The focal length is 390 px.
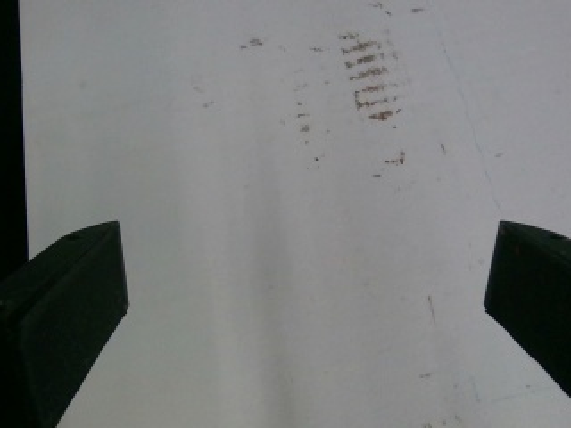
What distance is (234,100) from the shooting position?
0.869 ft

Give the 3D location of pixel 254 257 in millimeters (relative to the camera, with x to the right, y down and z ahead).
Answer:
(-20, 27, 241)

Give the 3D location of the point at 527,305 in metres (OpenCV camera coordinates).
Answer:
(0.052, 0.020, 0.086)

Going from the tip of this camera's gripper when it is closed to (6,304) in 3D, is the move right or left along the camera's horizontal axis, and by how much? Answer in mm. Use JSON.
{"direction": "left", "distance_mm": 48}

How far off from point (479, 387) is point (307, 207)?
0.485 feet

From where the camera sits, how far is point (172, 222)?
24.2cm

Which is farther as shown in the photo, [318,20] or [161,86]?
[318,20]

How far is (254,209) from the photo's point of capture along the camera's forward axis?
24.8 centimetres

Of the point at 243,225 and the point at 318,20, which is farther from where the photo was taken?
the point at 318,20

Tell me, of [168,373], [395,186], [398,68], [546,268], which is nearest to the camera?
[546,268]

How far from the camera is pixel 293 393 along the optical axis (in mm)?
224

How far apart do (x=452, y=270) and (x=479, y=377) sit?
6.4 cm

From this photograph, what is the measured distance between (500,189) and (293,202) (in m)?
0.140

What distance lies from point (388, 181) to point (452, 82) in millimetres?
91

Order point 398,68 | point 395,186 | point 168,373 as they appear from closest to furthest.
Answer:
1. point 168,373
2. point 395,186
3. point 398,68

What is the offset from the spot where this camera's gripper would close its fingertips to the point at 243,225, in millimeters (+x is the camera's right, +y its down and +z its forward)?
(-31, 1, 132)

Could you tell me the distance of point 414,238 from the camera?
9.90 inches

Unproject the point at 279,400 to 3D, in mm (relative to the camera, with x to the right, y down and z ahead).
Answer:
(-4, 107, 222)

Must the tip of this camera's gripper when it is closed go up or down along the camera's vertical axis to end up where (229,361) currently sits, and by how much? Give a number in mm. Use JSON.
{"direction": "down", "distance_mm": 80}

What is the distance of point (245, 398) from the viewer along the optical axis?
0.221m

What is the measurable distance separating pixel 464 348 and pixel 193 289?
6.60 inches

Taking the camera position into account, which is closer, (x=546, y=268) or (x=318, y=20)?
(x=546, y=268)

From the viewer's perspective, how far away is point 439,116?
0.898 feet

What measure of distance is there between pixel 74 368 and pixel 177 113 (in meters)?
0.215

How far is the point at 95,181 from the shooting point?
244 millimetres

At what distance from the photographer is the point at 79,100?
25.6 cm

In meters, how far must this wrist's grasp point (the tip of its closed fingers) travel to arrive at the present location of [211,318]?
0.139
